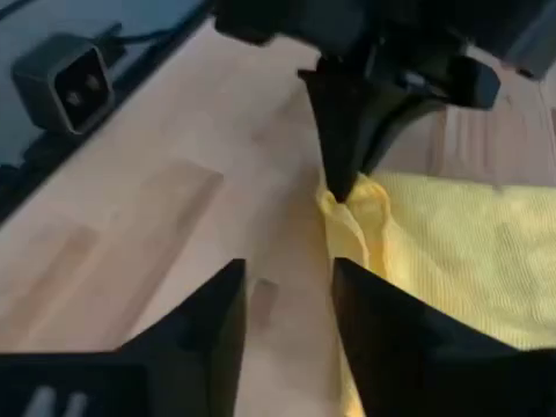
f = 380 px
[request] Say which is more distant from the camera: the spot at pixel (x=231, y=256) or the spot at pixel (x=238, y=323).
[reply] Between the spot at pixel (x=231, y=256) and the spot at pixel (x=238, y=323), the greater distance from the camera belongs to the spot at pixel (x=231, y=256).
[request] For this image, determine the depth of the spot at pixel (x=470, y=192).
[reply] The z-distance from the camera to the spot at pixel (x=470, y=192) is 26.1 cm.
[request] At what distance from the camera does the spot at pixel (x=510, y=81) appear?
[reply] The spot at pixel (x=510, y=81) sits 36.5 cm from the camera.
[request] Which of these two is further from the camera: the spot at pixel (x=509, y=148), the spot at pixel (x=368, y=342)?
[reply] Out of the spot at pixel (x=509, y=148) and the spot at pixel (x=368, y=342), the one further from the camera is the spot at pixel (x=509, y=148).
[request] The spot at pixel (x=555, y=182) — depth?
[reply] From the viewpoint of this photo, the spot at pixel (x=555, y=182) is 28.8 cm away.
